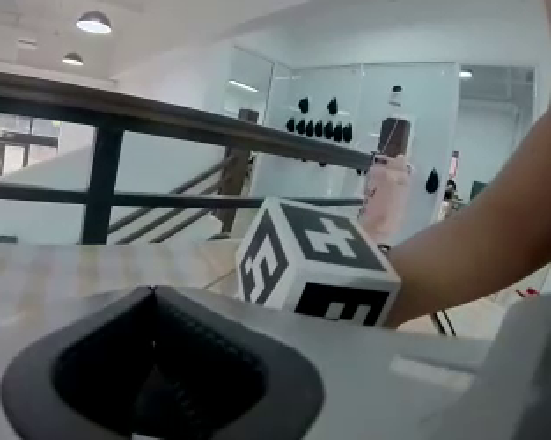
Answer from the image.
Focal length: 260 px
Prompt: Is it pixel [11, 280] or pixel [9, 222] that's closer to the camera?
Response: pixel [11, 280]

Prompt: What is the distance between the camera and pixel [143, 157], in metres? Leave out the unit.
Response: 2.02

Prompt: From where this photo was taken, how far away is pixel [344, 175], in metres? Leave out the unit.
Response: 4.31

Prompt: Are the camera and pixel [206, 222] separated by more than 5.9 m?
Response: no

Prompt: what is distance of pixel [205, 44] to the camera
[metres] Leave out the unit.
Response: 3.10

